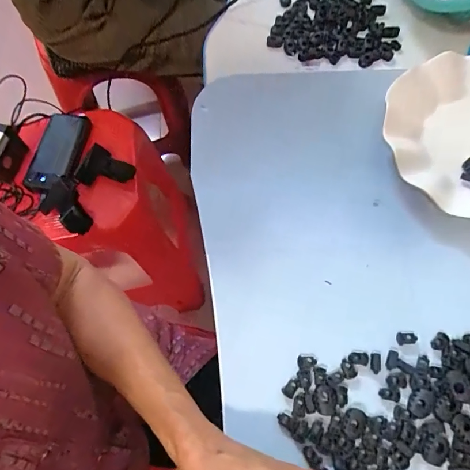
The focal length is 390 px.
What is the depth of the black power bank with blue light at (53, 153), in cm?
67.6
